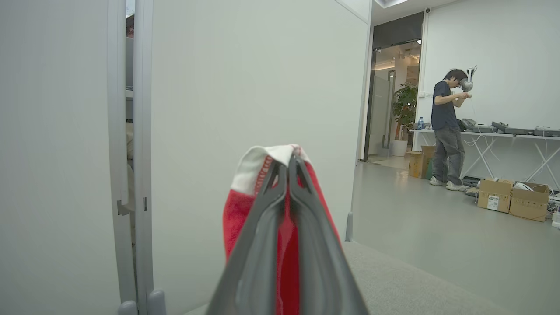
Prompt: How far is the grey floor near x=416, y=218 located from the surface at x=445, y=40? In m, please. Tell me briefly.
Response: Approximately 2.93 m.

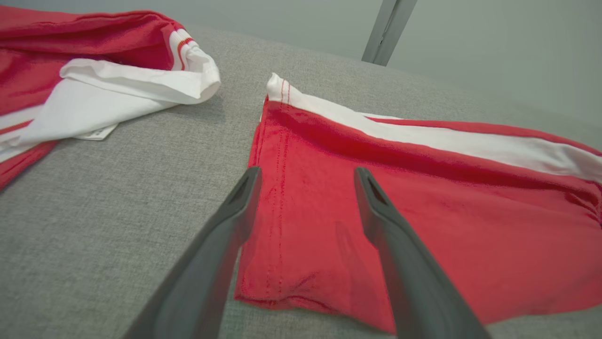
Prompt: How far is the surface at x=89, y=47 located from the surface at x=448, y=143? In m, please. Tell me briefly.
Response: Approximately 0.29 m.

